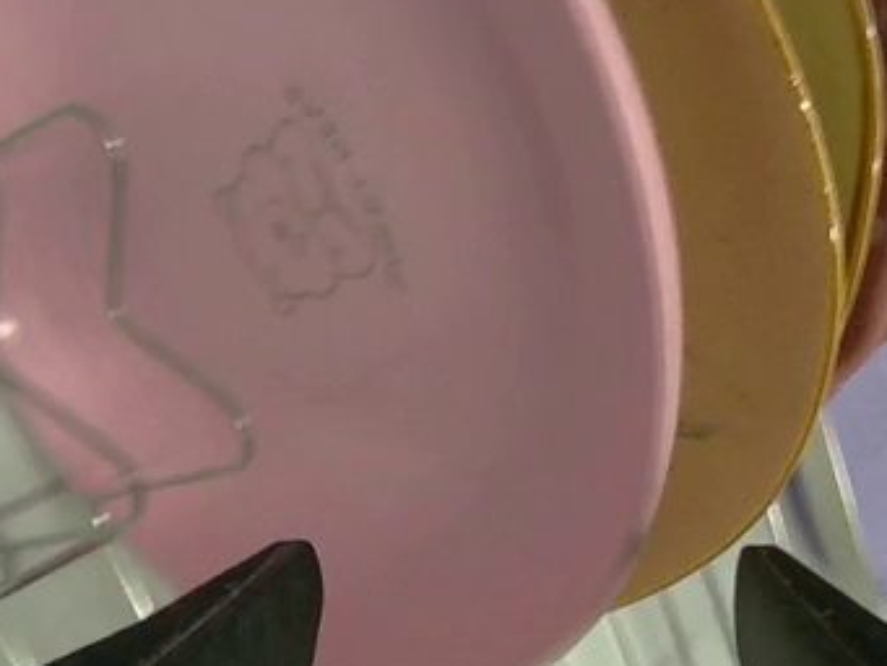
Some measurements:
gripper lateral delta to the pink plate seen at (x=329, y=14)	Left 29 millimeters.
the pink plate seen at (x=329, y=14) ahead of fingertips along the gripper's pointing direction	61 millimeters.
